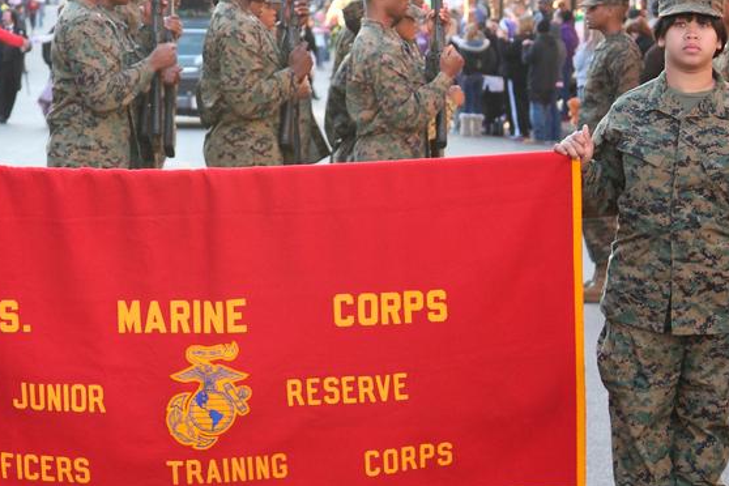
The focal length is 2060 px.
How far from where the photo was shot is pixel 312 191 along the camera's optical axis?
6.35 m

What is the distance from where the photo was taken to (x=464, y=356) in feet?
21.1

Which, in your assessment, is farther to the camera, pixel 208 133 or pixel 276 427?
pixel 208 133

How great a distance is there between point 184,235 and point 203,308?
0.23 meters

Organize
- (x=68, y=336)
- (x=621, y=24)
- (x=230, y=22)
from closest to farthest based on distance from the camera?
(x=68, y=336) < (x=230, y=22) < (x=621, y=24)

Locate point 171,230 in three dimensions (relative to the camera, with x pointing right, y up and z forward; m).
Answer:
(-0.59, 0.04, 6.27)

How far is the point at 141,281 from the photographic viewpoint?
6262mm

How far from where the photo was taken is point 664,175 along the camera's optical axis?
642cm

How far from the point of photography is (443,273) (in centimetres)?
643

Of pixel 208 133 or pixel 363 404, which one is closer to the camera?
pixel 363 404

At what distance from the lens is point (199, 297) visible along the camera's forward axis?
627cm

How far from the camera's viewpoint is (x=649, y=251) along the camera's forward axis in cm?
648

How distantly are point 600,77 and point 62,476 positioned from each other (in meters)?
7.16

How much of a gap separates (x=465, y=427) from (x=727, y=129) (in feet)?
4.03

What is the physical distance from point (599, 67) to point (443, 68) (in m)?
2.97

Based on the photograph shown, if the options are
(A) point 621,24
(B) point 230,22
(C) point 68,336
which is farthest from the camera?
(A) point 621,24

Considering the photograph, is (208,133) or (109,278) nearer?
(109,278)

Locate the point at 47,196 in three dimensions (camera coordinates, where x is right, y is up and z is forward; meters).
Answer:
(-0.97, 0.14, 6.27)

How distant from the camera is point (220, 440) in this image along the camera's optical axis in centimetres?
626

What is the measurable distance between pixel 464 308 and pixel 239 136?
168 inches

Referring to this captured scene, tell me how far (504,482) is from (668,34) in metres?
1.51

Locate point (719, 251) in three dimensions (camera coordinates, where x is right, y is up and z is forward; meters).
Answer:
(1.10, -0.03, 6.44)

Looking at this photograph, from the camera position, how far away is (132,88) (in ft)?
30.7
